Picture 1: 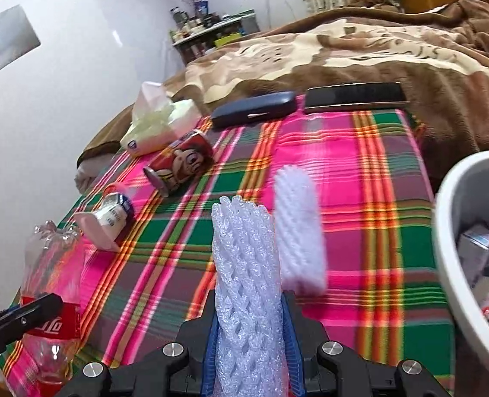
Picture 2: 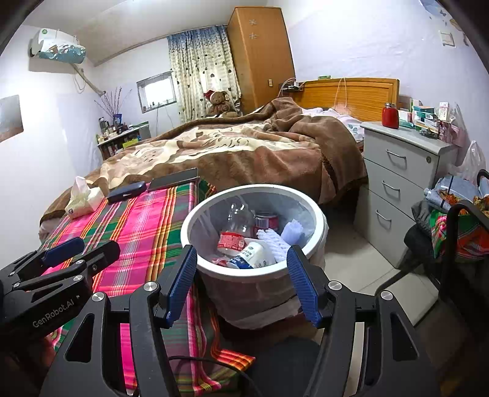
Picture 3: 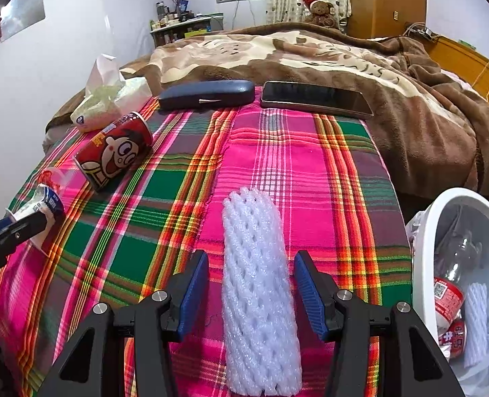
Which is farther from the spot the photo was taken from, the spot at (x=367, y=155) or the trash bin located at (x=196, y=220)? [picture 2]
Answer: spot at (x=367, y=155)
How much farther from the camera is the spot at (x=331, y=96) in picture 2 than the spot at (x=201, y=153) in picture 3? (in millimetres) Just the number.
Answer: 994
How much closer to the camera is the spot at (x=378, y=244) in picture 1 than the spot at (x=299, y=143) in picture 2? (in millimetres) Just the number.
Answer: 637
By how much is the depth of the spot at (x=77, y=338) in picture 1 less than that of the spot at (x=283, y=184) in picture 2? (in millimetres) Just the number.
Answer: 560
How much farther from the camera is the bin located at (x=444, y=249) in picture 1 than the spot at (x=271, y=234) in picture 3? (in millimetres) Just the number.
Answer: 32
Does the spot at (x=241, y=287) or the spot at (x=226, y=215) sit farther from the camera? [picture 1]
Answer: spot at (x=226, y=215)
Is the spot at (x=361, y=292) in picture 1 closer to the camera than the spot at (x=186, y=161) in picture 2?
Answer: yes
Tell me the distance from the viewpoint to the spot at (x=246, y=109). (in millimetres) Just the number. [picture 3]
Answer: 252
